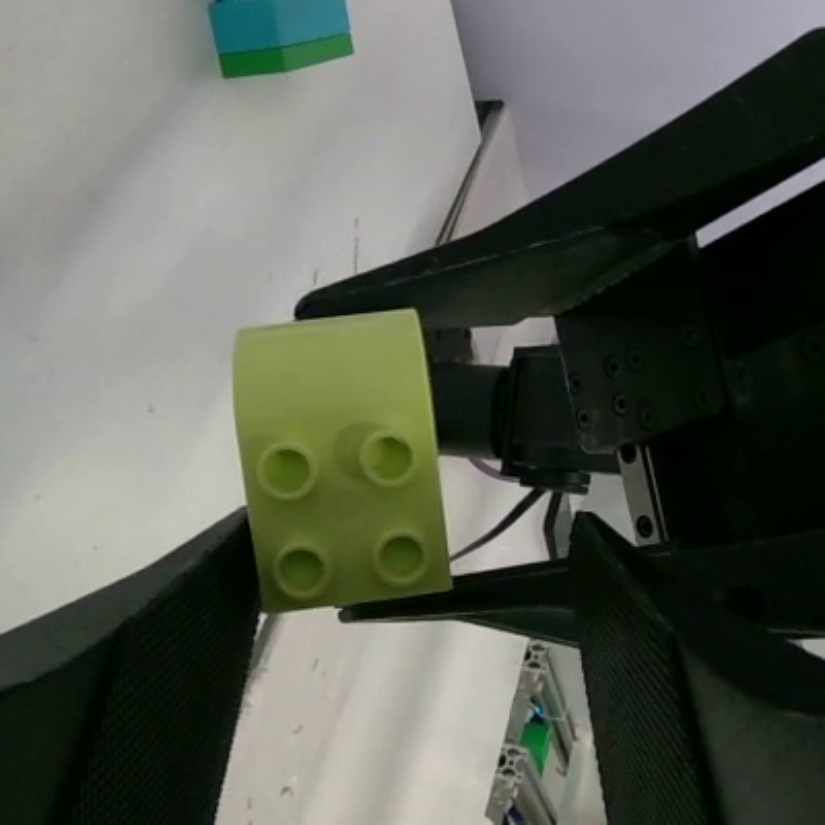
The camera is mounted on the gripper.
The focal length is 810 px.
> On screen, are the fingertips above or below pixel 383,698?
Above
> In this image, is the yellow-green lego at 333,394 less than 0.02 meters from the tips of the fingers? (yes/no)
No
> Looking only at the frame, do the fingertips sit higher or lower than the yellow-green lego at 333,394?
Lower
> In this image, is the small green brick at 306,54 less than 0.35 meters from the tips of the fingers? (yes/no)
Yes
